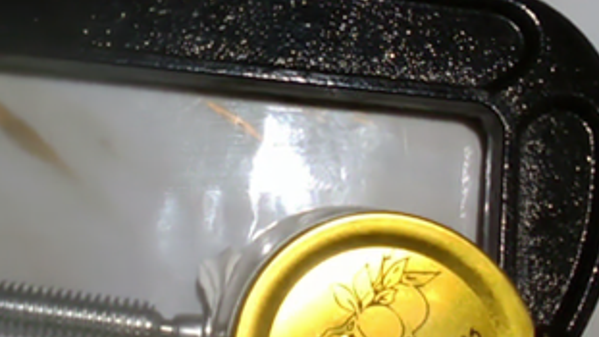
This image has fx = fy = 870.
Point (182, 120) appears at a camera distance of 29.6 cm.
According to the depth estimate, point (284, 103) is 29.9 cm from the camera.
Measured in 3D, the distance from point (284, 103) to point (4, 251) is 10.7 cm.
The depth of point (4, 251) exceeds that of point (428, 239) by 8.5 cm.
